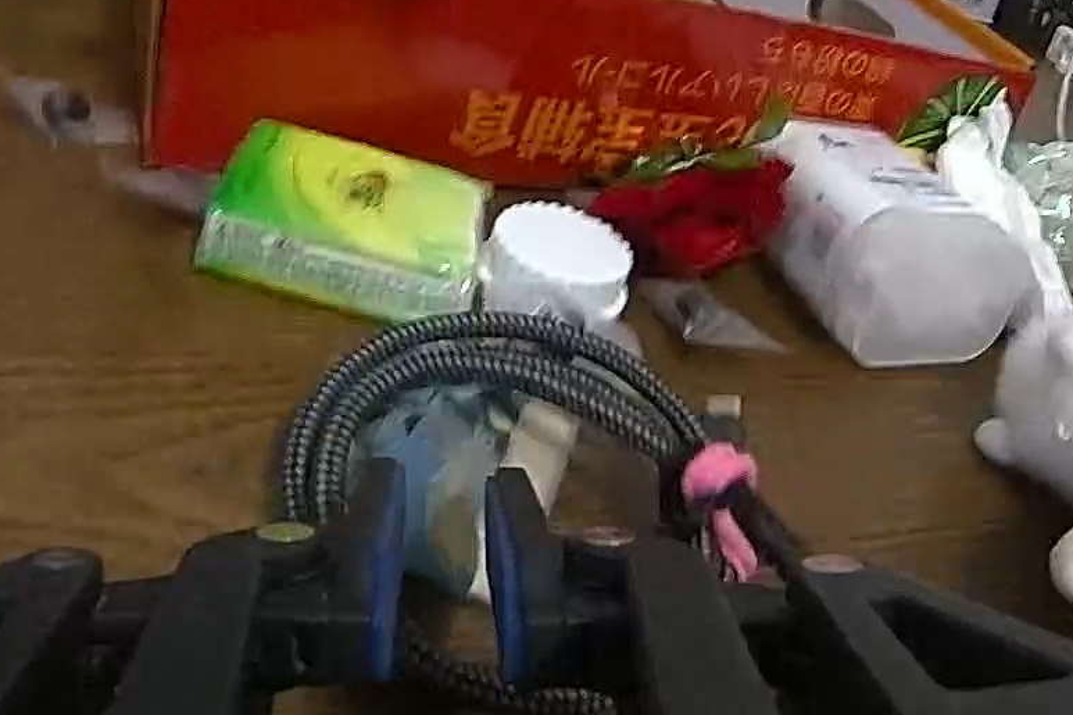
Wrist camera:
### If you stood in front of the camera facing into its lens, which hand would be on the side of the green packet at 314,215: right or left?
right

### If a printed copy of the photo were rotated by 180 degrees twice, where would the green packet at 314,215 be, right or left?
left

